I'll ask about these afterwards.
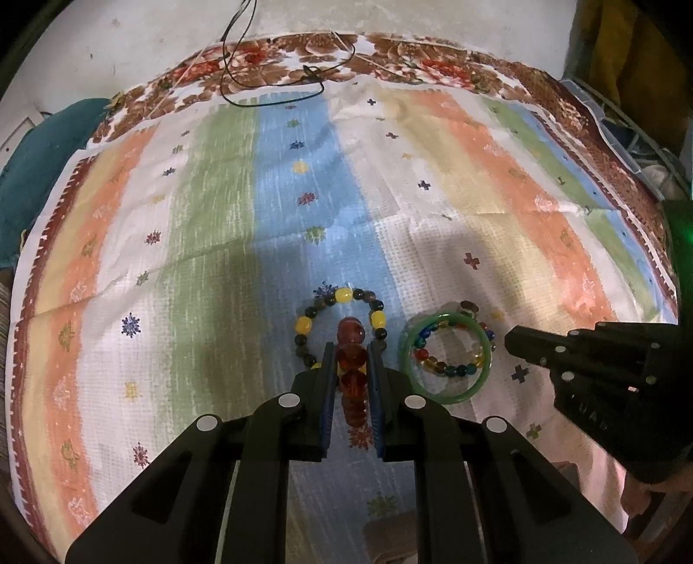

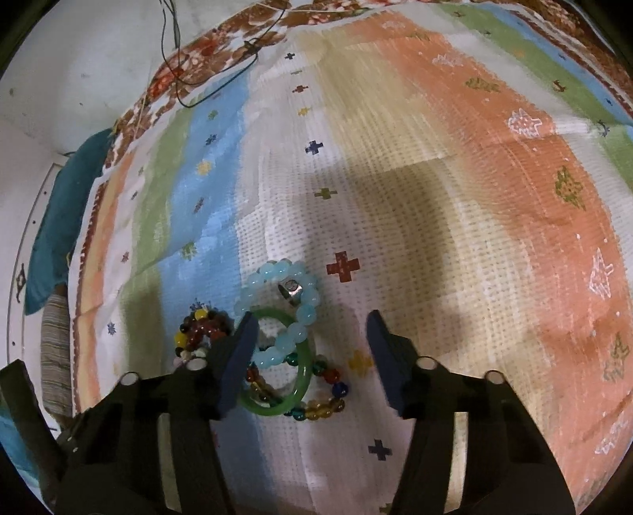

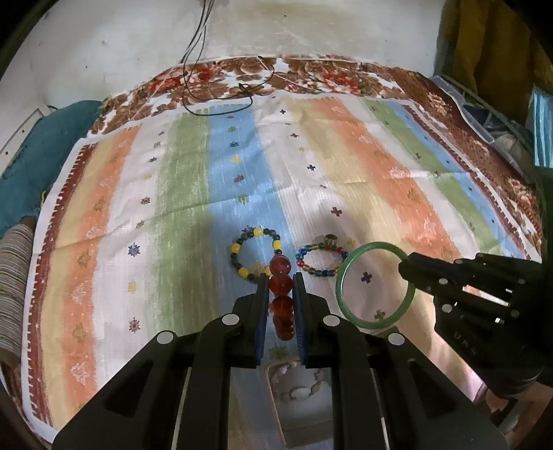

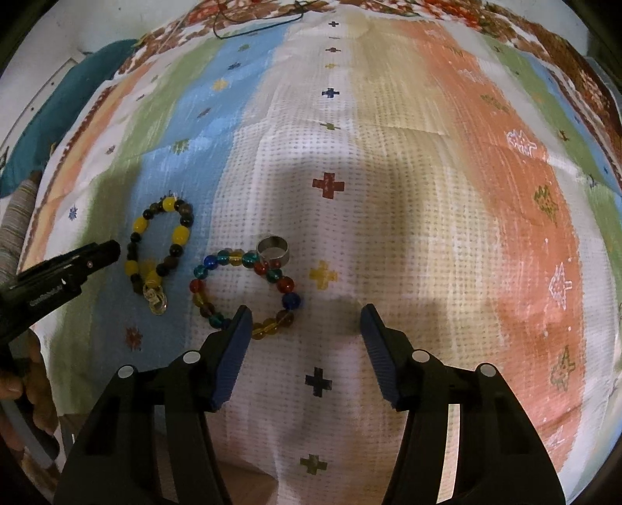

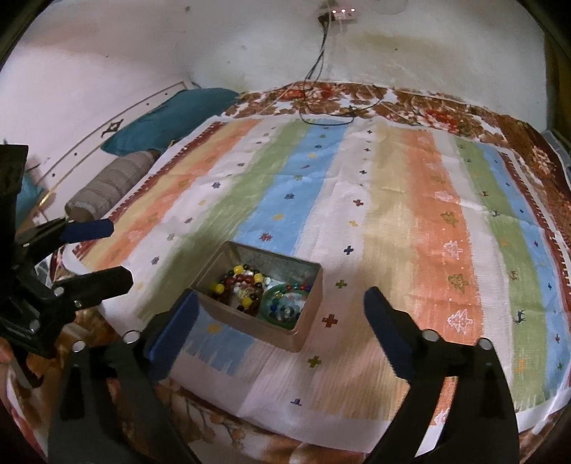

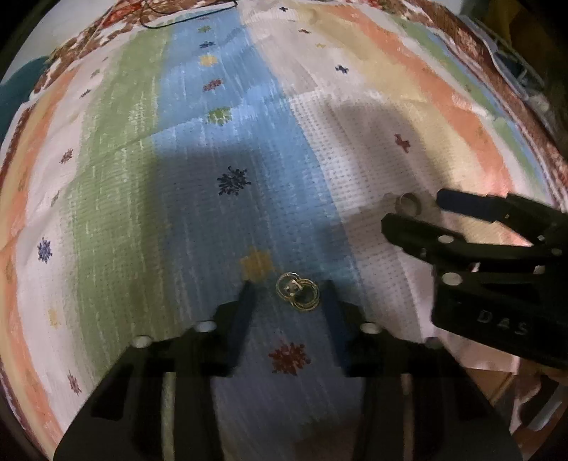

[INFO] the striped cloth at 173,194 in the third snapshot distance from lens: 34.5 centimeters
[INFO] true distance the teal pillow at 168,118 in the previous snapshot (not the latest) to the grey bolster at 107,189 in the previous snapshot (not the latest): 42.0 centimeters
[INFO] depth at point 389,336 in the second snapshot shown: 9.0 centimeters
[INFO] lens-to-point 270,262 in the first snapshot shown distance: 22.7 centimeters
